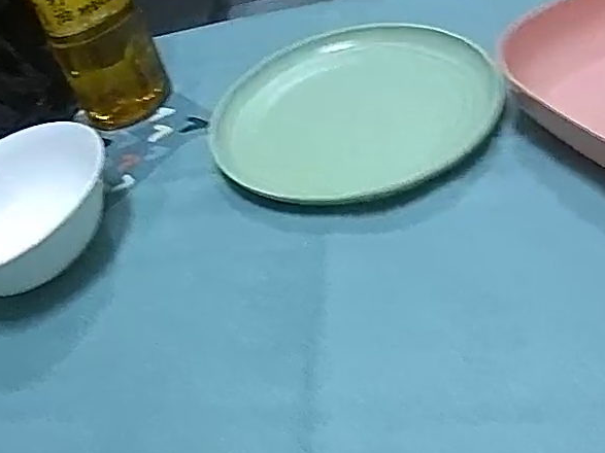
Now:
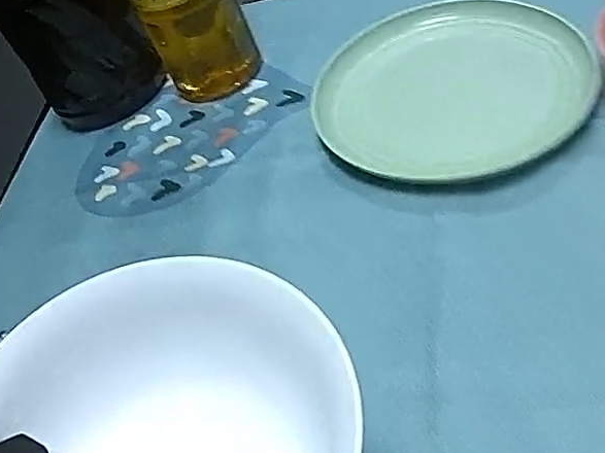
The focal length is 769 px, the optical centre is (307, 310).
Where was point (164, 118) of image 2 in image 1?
hidden
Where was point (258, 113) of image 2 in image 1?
[161, 140]
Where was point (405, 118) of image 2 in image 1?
[303, 141]
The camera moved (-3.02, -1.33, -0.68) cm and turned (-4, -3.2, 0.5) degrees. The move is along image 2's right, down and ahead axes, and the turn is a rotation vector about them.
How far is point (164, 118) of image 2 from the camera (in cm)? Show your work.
In image 1: hidden, so can't triangulate
Depth by eye ≈ 43.0 cm
